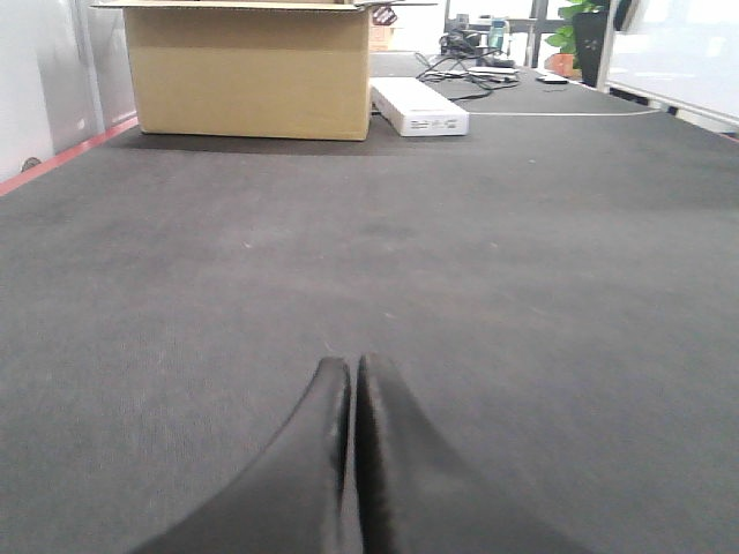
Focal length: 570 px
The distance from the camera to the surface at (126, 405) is 38.4 cm.
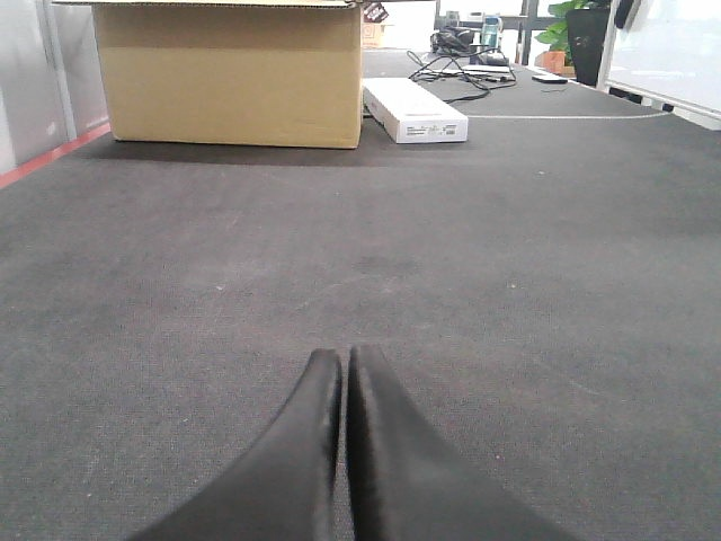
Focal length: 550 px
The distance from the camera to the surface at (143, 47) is 94.8 cm.
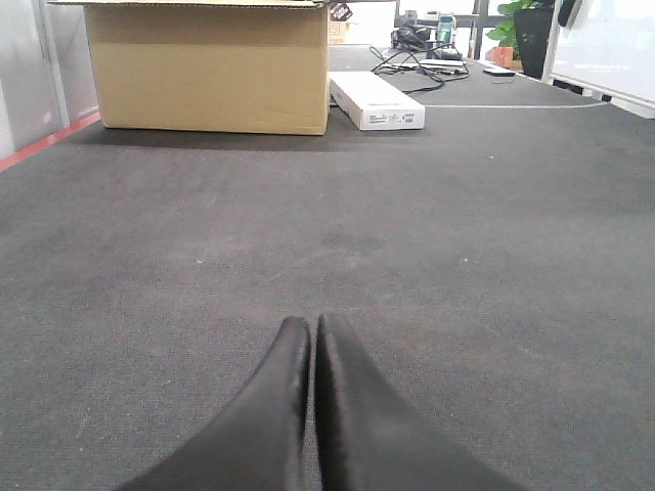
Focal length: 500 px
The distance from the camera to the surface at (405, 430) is 7.2 cm.
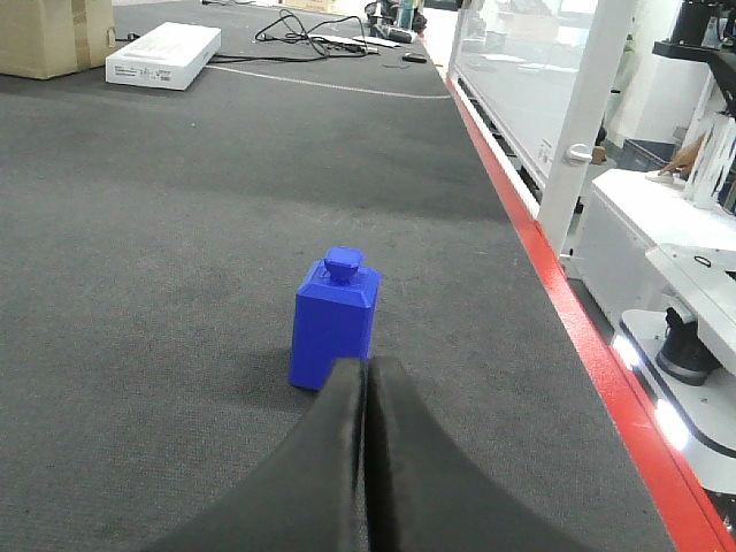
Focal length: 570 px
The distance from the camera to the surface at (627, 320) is 136.0 cm.
